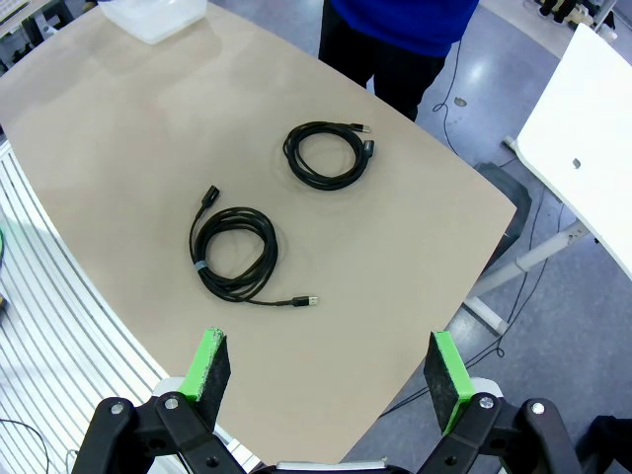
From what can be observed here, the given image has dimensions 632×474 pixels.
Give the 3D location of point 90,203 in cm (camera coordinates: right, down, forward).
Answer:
(-38.3, -6.8, 52.5)

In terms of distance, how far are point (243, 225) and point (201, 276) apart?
3.87 inches

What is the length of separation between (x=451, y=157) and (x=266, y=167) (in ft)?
1.109

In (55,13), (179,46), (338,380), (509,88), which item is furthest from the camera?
(509,88)

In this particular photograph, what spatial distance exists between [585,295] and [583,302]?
44 millimetres

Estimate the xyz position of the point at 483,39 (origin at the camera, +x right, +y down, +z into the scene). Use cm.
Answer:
(125.6, -154.6, 220.5)

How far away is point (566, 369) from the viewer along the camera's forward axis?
1.376m

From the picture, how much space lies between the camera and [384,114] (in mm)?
644

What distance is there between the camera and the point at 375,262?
21.06 inches

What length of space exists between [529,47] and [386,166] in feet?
9.056

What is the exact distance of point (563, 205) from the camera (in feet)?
5.611

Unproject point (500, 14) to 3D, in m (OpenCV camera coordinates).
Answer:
(1.617, -2.027, 2.424)

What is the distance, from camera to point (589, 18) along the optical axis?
2426 millimetres

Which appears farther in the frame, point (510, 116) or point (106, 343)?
point (510, 116)

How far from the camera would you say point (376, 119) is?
2.093ft

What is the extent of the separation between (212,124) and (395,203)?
0.346m

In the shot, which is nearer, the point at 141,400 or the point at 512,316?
the point at 141,400

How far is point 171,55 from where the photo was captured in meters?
0.664

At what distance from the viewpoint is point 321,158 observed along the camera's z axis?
59.2 centimetres

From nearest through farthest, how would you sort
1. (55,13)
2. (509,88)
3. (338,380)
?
(338,380)
(55,13)
(509,88)

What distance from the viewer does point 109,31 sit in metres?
0.696

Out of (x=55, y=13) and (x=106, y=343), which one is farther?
(x=55, y=13)

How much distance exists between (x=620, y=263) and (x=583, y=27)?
113.6 cm
